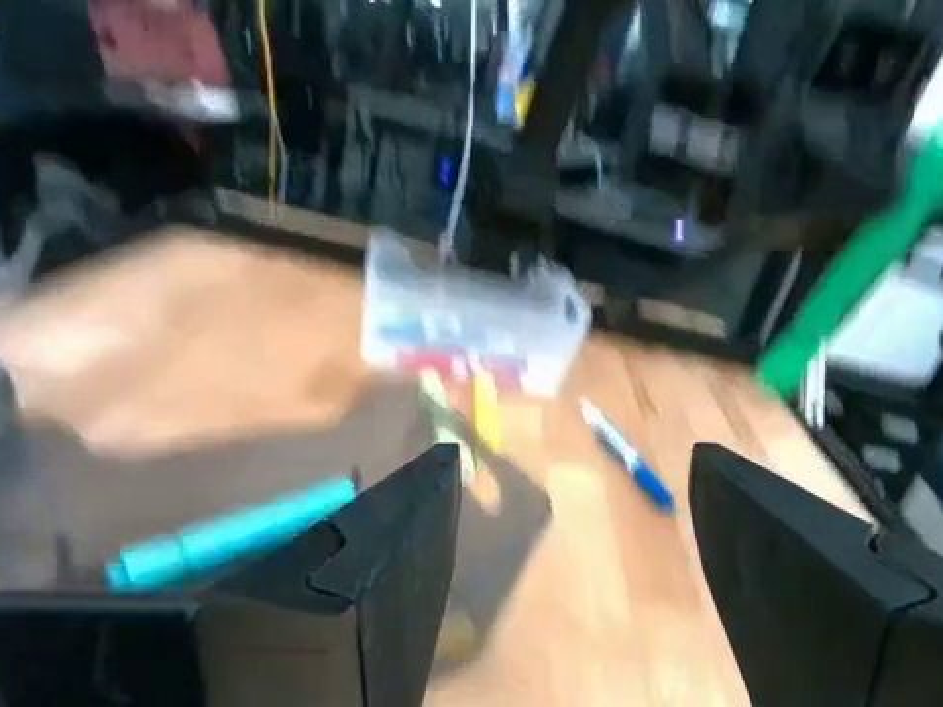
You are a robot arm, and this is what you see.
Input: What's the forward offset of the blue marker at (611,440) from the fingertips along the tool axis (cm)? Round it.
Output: roughly 36 cm
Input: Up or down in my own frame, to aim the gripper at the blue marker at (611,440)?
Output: down
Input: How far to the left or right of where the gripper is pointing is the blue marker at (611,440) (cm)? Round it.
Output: right: 8 cm
